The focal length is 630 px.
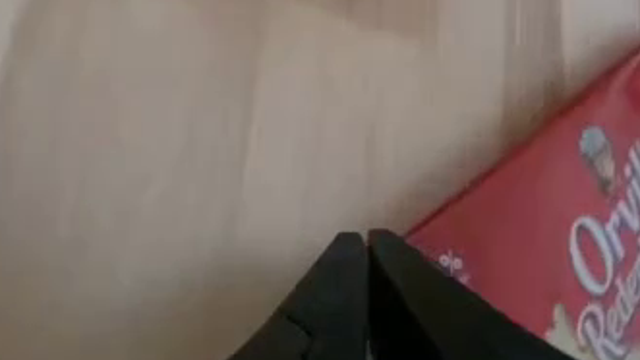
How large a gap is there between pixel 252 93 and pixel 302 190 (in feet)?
0.073

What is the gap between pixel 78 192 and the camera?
0.347 feet

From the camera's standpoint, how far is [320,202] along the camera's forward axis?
0.131 metres

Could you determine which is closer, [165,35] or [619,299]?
[165,35]

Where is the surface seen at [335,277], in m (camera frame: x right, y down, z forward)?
(0.002, 0.013, 0.085)

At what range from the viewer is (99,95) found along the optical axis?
11.0cm

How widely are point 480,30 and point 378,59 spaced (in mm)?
37

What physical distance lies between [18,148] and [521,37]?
13.2 centimetres

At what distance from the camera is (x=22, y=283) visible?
99 mm

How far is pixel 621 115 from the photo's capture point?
6.41 inches

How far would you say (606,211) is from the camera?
15.1cm

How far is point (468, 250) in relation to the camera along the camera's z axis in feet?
0.422

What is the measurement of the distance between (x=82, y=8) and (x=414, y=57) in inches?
3.05

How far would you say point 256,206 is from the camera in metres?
0.123

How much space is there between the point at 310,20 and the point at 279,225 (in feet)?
0.152

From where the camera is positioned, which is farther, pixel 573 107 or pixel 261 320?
pixel 573 107

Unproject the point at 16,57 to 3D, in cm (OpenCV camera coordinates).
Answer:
(-5.2, -2.1, 10.4)

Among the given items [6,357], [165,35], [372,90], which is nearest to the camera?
[6,357]

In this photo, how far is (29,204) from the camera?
101 mm

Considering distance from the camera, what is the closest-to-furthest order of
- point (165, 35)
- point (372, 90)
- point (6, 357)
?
1. point (6, 357)
2. point (165, 35)
3. point (372, 90)

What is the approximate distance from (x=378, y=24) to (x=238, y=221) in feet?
0.196

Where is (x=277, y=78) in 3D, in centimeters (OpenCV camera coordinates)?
(-0.9, -2.1, 13.0)

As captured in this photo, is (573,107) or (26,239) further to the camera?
(573,107)
